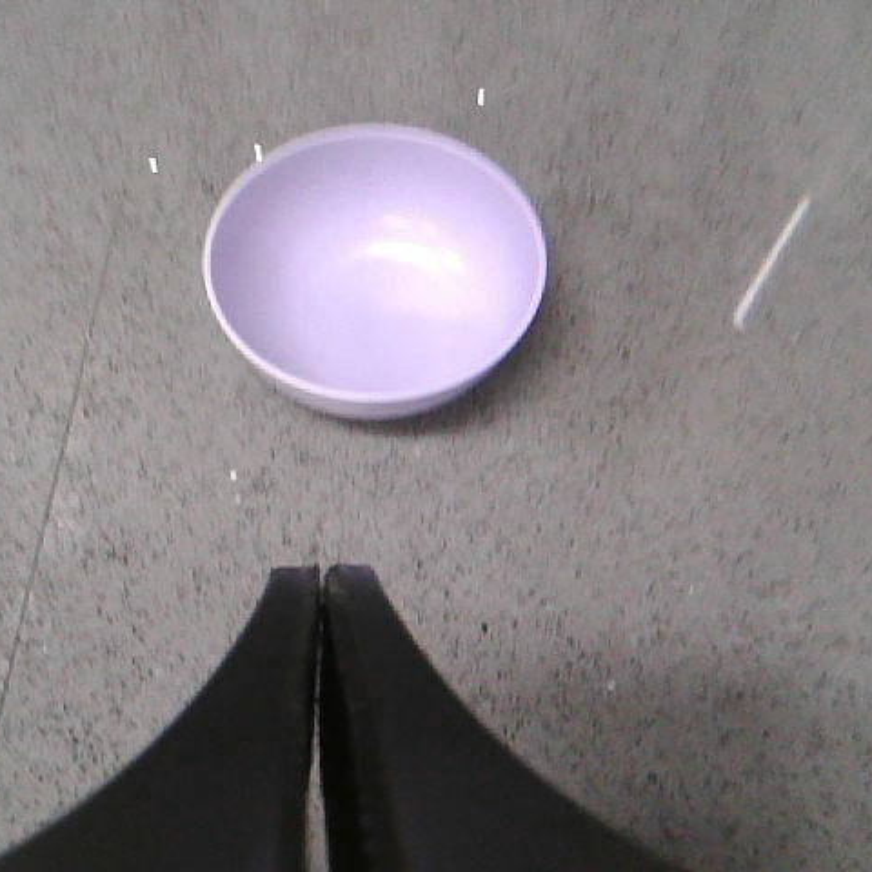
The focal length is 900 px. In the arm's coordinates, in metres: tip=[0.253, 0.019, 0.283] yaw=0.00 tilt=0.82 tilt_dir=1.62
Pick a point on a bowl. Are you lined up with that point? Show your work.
Bowl: pixel (375, 255)
Where the gripper would land, going straight down: (343, 763)
Offset right in the image ≈ 0.014 m
Offset up in the image ≈ 0.212 m
Image right, in the arm's axes = (cos(yaw), sin(yaw)) = (cos(0.00), sin(0.00)) = (1.000, 0.000)
Image up, in the arm's axes = (-sin(yaw), cos(yaw)) = (0.000, 1.000)
Move = offset right × image right + offset up × image up = 0.014 × (1.000, 0.000) + 0.212 × (0.000, 1.000) = (0.014, 0.212) m
New position = tip + move = (0.253, 0.019) + (0.014, 0.212) = (0.267, 0.231) m
Length of the move = √(0.014² + 0.212²) = 0.212 m
Lined up (within 0.02 m)? 0.212 ≥ 0.02, so no
